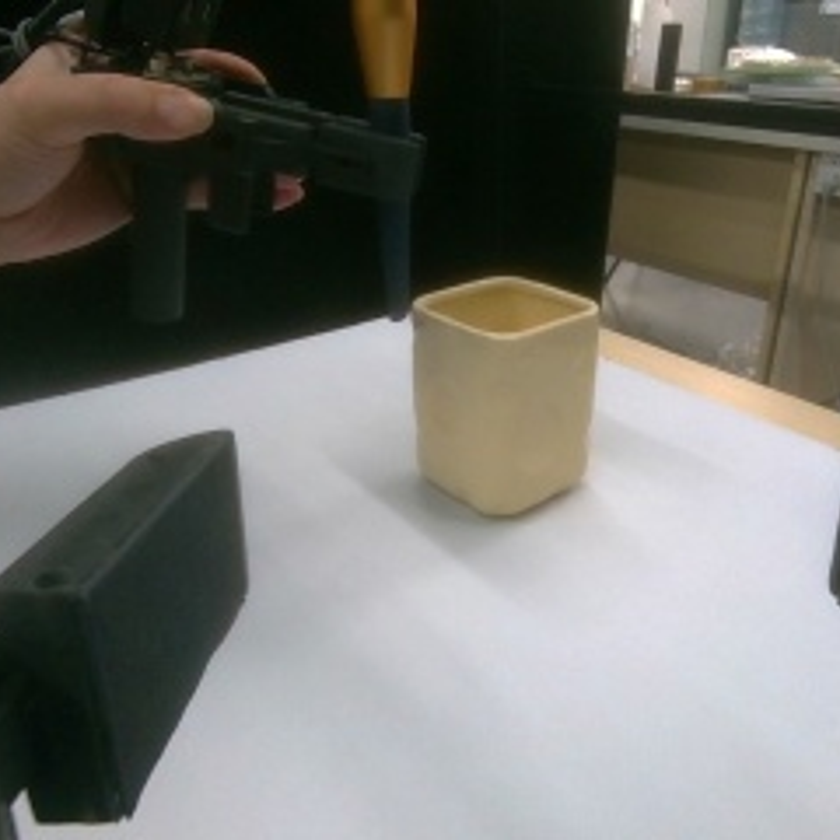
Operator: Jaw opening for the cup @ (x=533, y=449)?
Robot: 9.7 cm
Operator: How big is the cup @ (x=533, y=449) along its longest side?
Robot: 13.9 cm
